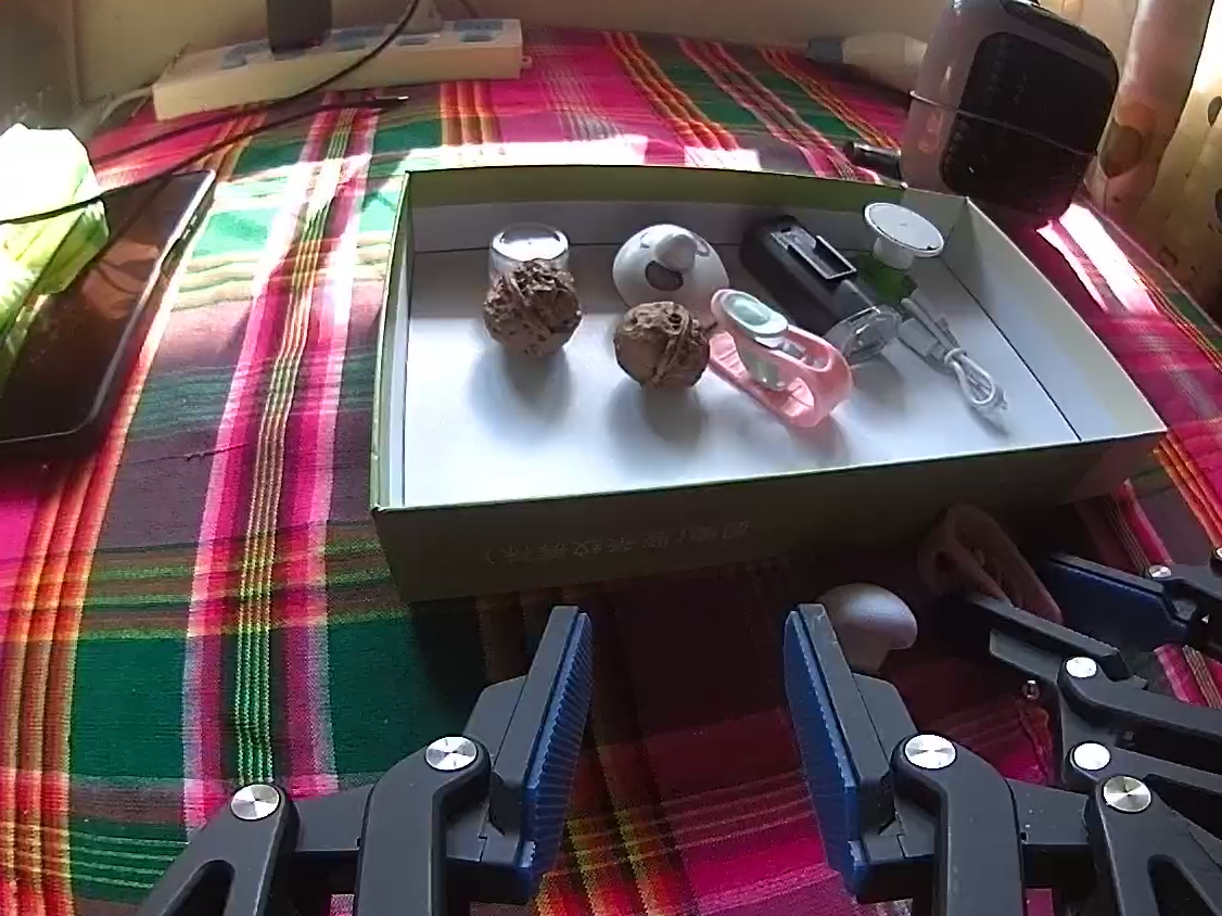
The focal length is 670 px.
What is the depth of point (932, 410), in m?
0.223
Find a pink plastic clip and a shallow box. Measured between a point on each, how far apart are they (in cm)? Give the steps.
Pink plastic clip: pixel (774, 360), depth ~ 19.5 cm
Shallow box: pixel (514, 473), depth ~ 17.2 cm
Difference in the image plane ~ 7.8 cm
Depth difference = 19.5 - 17.2 = 2.3 cm
Straight-line distance = sqrt(difference in the image plane**2 + depth difference**2) = sqrt(7.8**2 + 2.3**2) = 8.1 cm
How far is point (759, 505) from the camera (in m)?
0.146
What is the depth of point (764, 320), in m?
0.198
